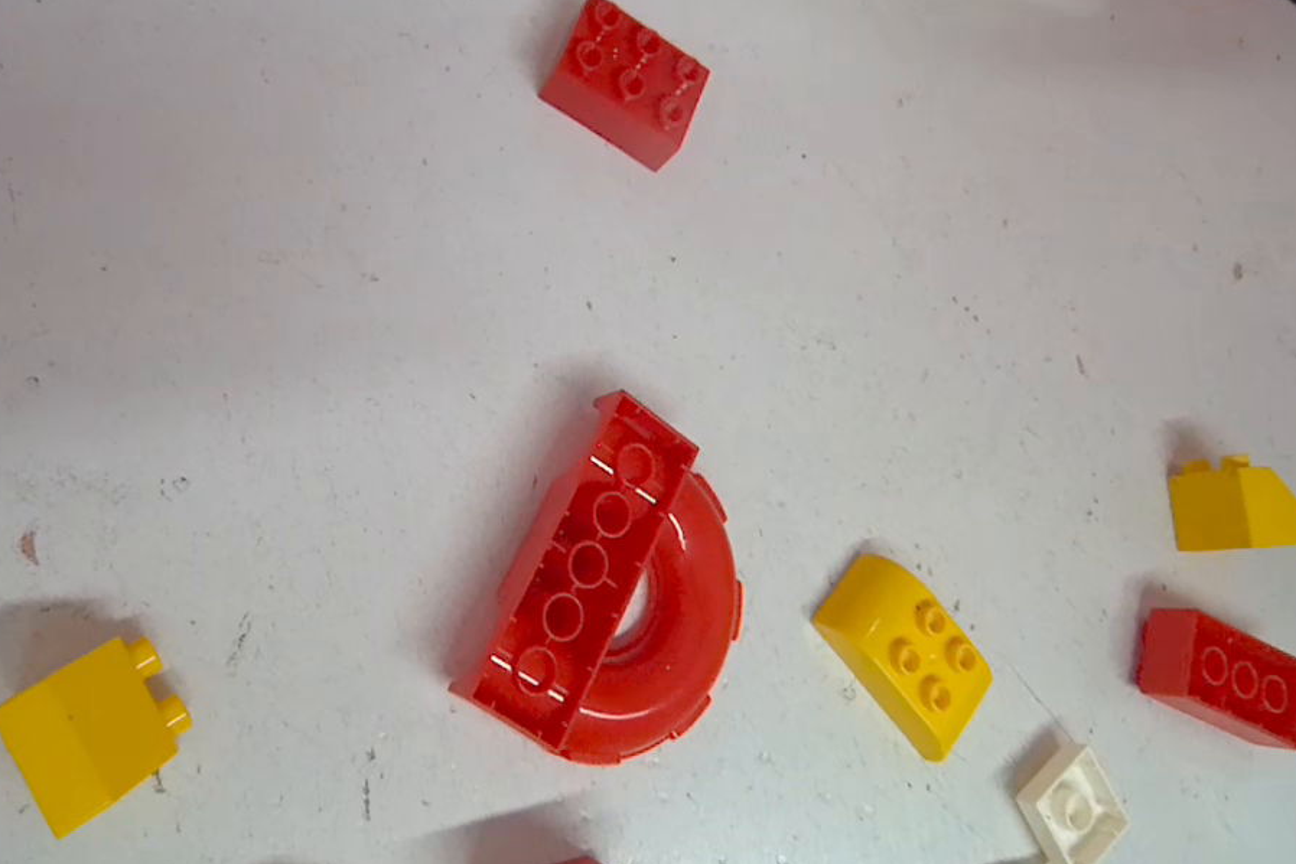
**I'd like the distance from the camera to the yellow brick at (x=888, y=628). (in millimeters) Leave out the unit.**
316

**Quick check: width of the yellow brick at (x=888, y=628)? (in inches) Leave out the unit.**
1.4

